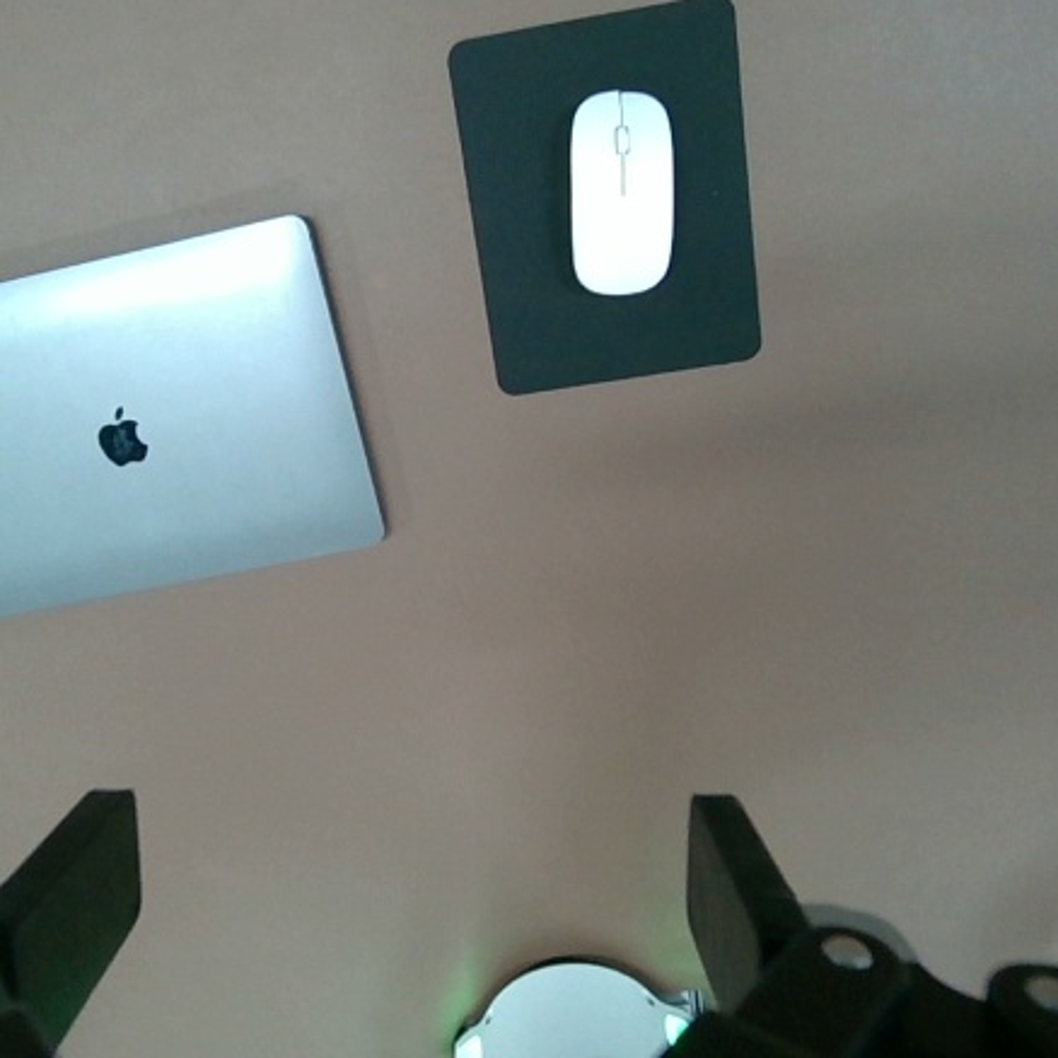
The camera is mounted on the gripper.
Out of the mouse and the silver laptop, which is the smaller object in actual size?
mouse

Which direction, right or left, gets the mouse over to the silver laptop?
left

Tell me whether the silver laptop needs to go down or up in the image to reach the mouse.
up

